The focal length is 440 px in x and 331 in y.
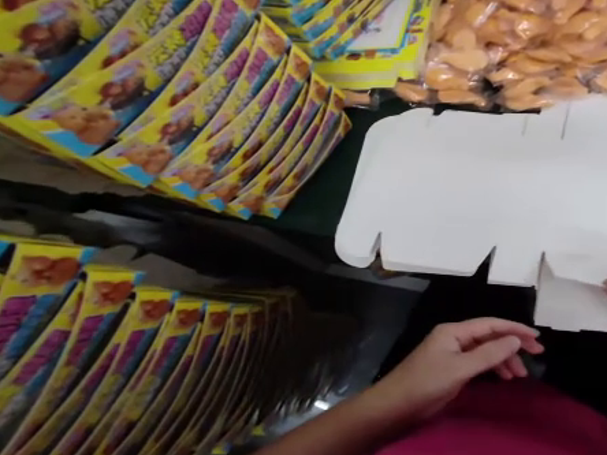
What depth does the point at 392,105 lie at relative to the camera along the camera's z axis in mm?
640

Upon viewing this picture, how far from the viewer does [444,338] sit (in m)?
0.34

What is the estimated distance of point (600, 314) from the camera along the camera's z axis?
15.17 inches

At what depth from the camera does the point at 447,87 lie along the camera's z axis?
58.4cm

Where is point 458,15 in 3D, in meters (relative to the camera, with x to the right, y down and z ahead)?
(0.226, -0.439, 0.603)

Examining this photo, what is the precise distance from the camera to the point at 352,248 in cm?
56.9

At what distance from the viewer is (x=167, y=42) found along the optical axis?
1.078ft

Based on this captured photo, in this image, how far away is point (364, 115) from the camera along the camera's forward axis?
659mm

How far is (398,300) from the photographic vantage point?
1.23m

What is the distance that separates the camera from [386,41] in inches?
25.30
